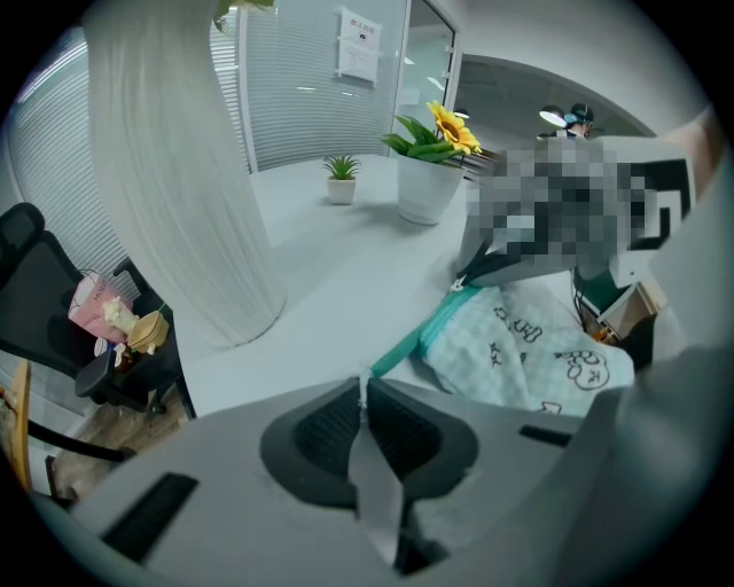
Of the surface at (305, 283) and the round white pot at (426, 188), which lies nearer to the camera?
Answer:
surface at (305, 283)
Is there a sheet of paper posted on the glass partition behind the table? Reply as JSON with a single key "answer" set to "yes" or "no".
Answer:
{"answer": "yes"}
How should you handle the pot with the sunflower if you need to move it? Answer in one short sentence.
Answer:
Grip the pot itself rather than the flower or leaves, and keep it upright.
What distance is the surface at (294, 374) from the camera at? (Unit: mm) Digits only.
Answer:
106
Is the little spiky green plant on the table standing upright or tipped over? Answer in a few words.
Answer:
Standing upright
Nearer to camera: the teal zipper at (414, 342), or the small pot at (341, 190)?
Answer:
teal zipper
